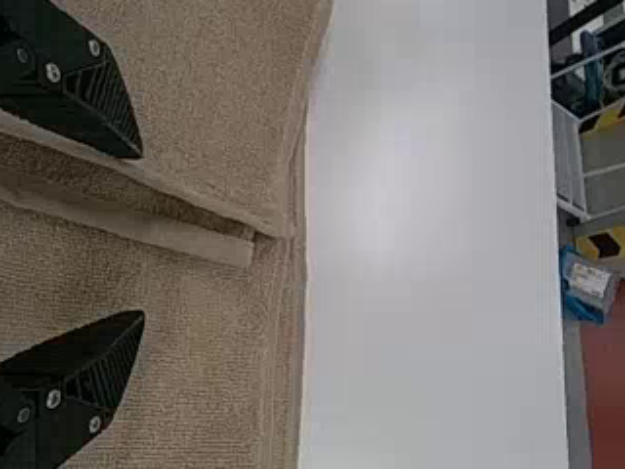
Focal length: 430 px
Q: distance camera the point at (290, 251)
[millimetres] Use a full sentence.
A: In camera coordinates, the point at (290, 251) has a depth of 252 millimetres.
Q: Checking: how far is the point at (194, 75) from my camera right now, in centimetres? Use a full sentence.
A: The camera sees the point at (194, 75) at a depth of 24.6 centimetres.
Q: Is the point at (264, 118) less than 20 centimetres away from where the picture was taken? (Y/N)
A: N
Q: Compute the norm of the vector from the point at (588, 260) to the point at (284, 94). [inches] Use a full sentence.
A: A string stretched from the point at (588, 260) to the point at (284, 94) would measure 77.6 inches.
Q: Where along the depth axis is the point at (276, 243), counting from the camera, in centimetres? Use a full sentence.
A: The distance from the camera to the point at (276, 243) is 25.0 centimetres.
